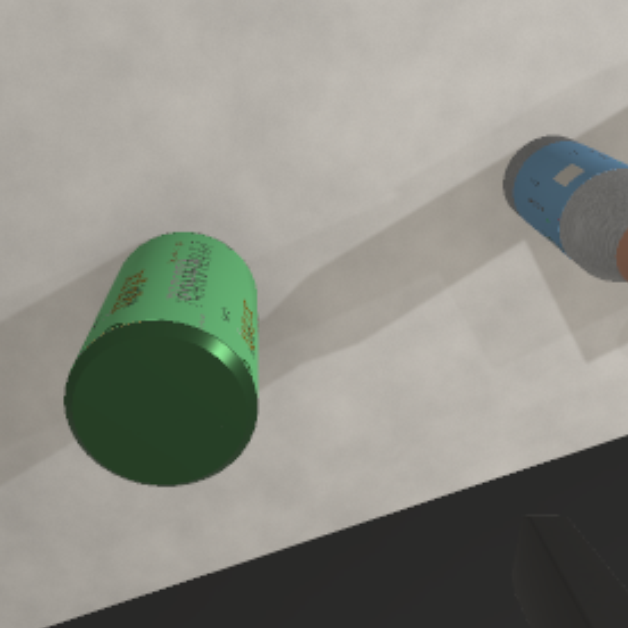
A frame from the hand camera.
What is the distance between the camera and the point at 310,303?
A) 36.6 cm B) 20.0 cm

A

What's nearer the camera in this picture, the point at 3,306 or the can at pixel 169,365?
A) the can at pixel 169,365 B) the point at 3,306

A

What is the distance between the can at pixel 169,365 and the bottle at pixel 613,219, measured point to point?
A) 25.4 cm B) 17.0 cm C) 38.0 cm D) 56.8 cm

B

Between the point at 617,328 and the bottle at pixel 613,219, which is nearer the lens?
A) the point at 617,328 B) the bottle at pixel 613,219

B

